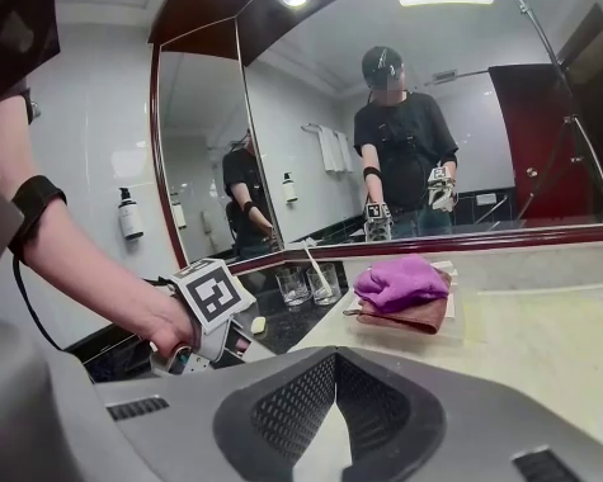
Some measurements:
> Would pixel [310, 234] be more than 3 m from the camera in this shot? Reply YES or NO.
NO.
> Quick one: pixel [291, 118] or pixel [462, 221], which is farther out from the camera?
Pixel [462, 221].
> From this vantage point, how far off is pixel [436, 354], in m? A rough figure will do.
0.2 m.
> Which is closer to where the photo was taken from, pixel [352, 204] or pixel [385, 308]?
Pixel [385, 308].
> Can you estimate how far pixel [385, 308] is from pixel [352, 204], in m? A rough figure will do.
1.5 m.
> Depth estimate for pixel [338, 384], please. Give it in m. A rough figure will do.
0.1 m.
